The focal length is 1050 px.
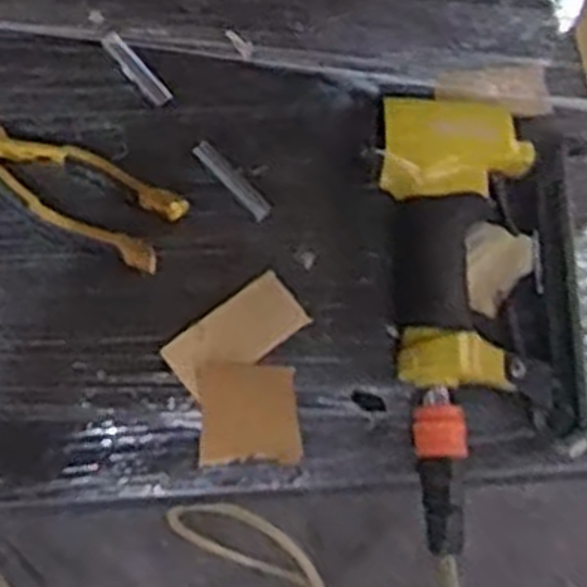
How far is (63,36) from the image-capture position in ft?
2.185

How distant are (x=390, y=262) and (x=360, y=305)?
0.032m

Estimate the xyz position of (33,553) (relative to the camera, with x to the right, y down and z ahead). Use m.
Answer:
(-0.305, 0.302, 1.257)

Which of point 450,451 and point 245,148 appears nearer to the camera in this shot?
point 450,451

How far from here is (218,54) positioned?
0.667 meters

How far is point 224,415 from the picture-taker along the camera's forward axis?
1.980 ft

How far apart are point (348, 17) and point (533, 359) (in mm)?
251

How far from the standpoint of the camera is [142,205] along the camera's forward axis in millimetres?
625

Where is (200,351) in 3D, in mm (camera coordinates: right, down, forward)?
(-54, 33, 612)

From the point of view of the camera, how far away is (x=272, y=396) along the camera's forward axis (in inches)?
23.68

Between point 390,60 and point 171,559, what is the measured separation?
0.775 meters

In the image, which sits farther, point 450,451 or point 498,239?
point 498,239

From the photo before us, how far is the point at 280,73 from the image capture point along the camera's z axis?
665 millimetres

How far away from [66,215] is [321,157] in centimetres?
16.0

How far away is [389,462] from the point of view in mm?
604

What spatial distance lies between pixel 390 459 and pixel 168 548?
2.354ft

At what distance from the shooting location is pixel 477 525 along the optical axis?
1.362 metres

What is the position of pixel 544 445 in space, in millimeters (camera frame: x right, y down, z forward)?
(139, 84, 610)

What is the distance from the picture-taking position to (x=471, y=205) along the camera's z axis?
2.068 feet

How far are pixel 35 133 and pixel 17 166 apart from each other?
0.026 m
